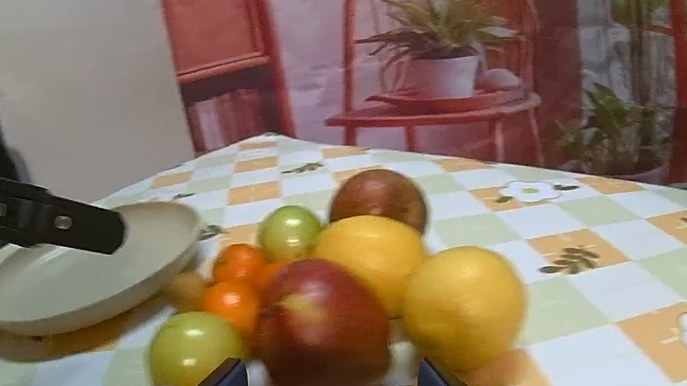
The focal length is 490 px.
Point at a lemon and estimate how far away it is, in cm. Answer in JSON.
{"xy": [463, 306], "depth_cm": 20.2}
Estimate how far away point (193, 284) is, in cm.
29.4
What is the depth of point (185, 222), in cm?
39.4
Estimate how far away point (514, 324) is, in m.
0.205
